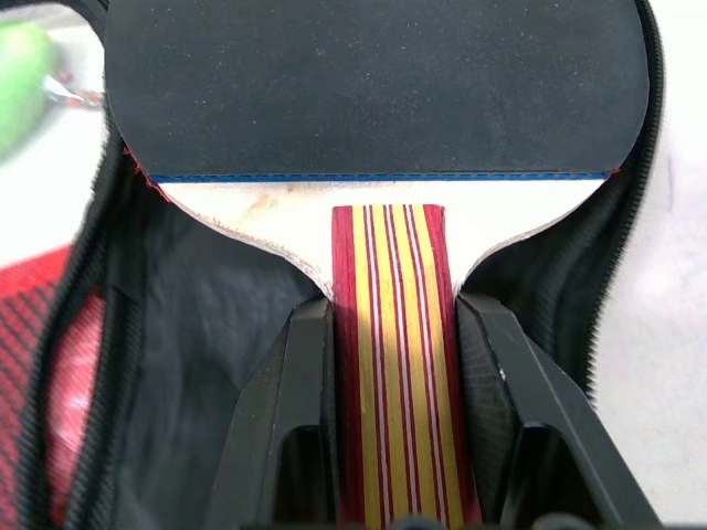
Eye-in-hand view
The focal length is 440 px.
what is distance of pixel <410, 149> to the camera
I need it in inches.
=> 4.0
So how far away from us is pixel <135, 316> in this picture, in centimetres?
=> 13.2
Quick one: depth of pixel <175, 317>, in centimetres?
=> 12.9
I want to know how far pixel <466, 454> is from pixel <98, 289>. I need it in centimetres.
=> 11.7
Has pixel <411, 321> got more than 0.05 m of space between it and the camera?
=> Yes.
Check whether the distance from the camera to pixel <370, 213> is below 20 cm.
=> Yes.
